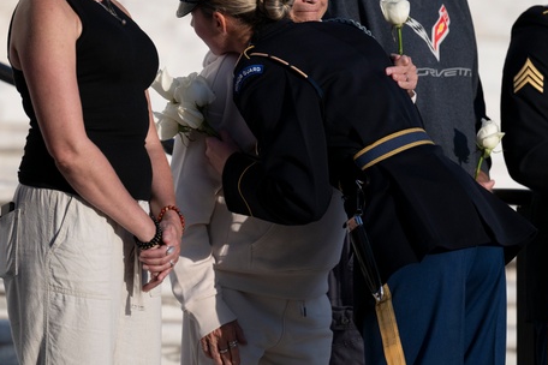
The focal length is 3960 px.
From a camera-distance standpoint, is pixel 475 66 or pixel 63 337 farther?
pixel 475 66

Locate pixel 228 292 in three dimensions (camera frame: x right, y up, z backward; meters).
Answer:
(-0.11, -0.28, -10.05)

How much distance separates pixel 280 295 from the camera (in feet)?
32.7

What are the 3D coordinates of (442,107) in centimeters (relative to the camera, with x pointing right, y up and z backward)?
(46, 21, -1080)

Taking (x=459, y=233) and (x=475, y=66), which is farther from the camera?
(x=475, y=66)

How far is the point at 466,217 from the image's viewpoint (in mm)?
9466

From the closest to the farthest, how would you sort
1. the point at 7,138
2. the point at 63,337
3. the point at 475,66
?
the point at 63,337
the point at 475,66
the point at 7,138

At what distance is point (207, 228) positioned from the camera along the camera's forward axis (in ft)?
33.5

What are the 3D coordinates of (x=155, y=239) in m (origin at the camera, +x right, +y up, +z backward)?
(-0.28, -0.14, -9.51)

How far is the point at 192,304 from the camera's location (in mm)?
9976

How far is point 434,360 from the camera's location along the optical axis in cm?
931

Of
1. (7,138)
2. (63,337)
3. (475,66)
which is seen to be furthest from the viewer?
(7,138)

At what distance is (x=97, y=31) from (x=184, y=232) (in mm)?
986

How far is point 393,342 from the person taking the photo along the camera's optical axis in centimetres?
935

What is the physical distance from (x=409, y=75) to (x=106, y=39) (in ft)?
3.14

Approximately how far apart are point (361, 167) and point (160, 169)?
582 mm

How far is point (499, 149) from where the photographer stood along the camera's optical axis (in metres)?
11.6

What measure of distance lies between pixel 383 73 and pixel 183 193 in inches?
31.4

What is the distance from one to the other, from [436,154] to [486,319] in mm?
432

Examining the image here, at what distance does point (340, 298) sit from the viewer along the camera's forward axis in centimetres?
1077

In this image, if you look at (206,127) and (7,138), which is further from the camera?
(7,138)

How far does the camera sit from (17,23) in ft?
30.9

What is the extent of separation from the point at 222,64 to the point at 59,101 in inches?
46.1
